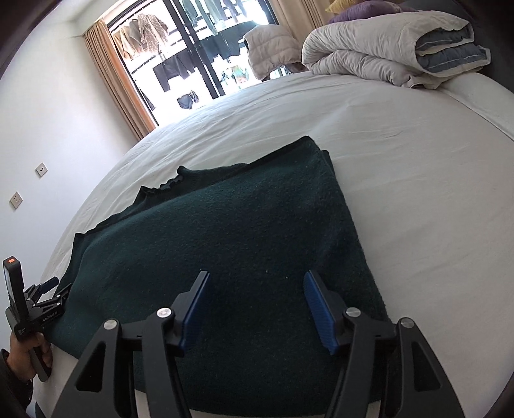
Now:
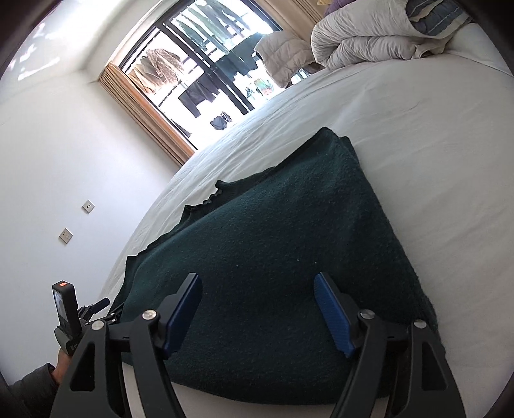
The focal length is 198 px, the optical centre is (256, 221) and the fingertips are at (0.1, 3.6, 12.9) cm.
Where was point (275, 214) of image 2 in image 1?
[244, 219]
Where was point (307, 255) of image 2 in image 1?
[277, 269]
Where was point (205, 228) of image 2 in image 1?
[164, 219]
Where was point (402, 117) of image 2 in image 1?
[383, 142]
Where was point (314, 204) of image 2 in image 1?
[289, 219]
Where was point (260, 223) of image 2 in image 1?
[226, 225]
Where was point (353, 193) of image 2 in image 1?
[333, 218]
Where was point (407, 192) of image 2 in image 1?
[380, 221]
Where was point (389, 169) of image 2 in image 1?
[365, 194]
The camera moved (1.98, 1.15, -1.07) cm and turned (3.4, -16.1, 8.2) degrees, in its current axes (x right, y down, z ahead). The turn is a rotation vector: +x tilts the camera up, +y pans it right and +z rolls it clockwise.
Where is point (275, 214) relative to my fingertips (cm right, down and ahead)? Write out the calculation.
In image 1: (244, 219)
Lens distortion: small
Without the rotation = (244, 219) rotated by (-3.4, 16.1, -8.2) degrees = (301, 229)
Parallax in x = 301 − 275 = 26 px
Pixels from centre = 301 − 256 = 45 px
Depth = (focal length × move right − pixels from centre × move ahead) / parallax = (198 × 1.98 − 45 × (-1.07)) / 26 = (392.04 − (-48.15)) / 26 = 440.19 / 26 = 16.9 cm
Right of the camera = (x − centre x) × depth / focal length = (275 − 256) × 16.9 / 198 = 1.6 cm
Down from the camera = (y − centre y) × depth / focal length = (214 − 221) × 16.9 / 198 = -0.6 cm
Offset = (right, down, depth) − fingertips = (1.6, -0.6, 16.9) − (0.1, 3.6, 12.9) = (1.5, -4.2, 4.0) cm
Between the fingers? no
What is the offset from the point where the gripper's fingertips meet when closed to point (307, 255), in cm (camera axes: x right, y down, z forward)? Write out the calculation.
In image 1: (277, 269)
Lens distortion: small
Without the rotation = (277, 269) rotated by (-3.4, 16.1, -8.2) degrees = (346, 278)
Parallax in x = 346 − 307 = 39 px
Pixels from centre = 346 − 256 = 90 px
Depth = (focal length × move right − pixels from centre × move ahead) / parallax = (198 × 1.98 − 90 × (-1.07)) / 39 = (392.04 − (-96.3)) / 39 = 488.34 / 39 = 12.5 cm
Right of the camera = (x − centre x) × depth / focal length = (307 − 256) × 12.5 / 198 = 3.2 cm
Down from the camera = (y − centre y) × depth / focal length = (255 − 221) × 12.5 / 198 = 2.1 cm
Offset = (right, down, depth) − fingertips = (3.2, 2.1, 12.5) − (0.1, 3.6, 12.9) = (3.1, -1.5, -0.4) cm
Between the fingers? maybe
